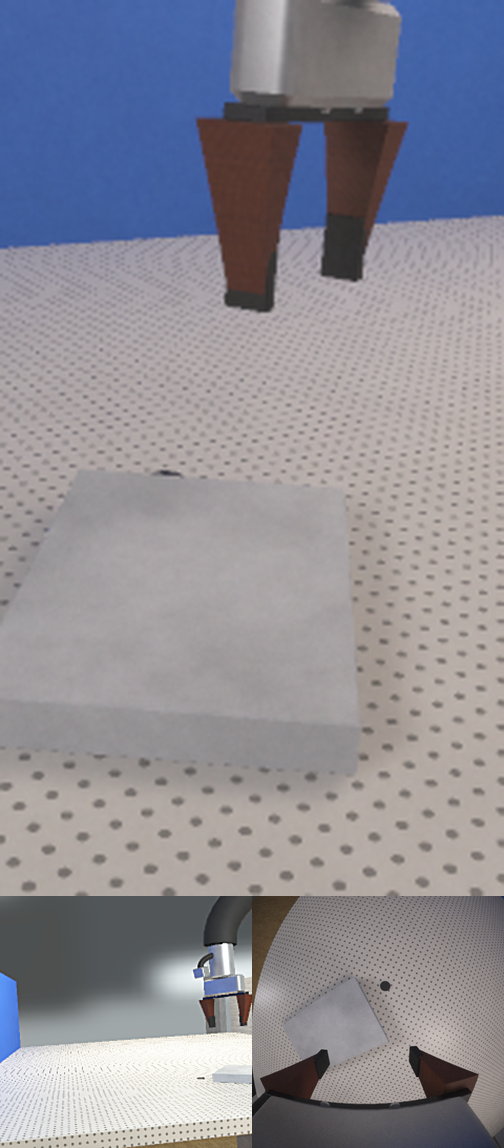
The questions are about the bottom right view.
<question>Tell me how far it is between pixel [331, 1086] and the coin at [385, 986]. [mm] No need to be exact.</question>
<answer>Around 261 mm.</answer>
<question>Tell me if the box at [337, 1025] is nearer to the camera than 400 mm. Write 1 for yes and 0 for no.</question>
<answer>1</answer>
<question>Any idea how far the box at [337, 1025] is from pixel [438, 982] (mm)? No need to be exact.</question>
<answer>My estimate is 206 mm.</answer>
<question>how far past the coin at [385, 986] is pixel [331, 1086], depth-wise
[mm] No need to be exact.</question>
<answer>Depth difference is 52 mm.</answer>
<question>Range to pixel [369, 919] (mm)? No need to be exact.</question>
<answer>Somewhere near 197 mm.</answer>
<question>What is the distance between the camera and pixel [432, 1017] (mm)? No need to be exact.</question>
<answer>I'd estimate 235 mm.</answer>
